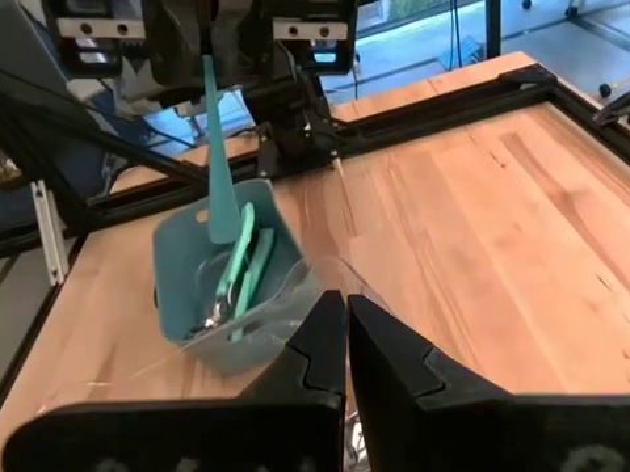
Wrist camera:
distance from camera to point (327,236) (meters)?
0.515 meters.
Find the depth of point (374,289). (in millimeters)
The depth is 434 millimeters.
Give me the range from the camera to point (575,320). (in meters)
The depth is 0.350 meters.
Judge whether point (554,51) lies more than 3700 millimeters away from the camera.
No.
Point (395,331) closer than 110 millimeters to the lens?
Yes.
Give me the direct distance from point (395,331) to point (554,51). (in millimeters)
The distance is about 2975 millimeters.
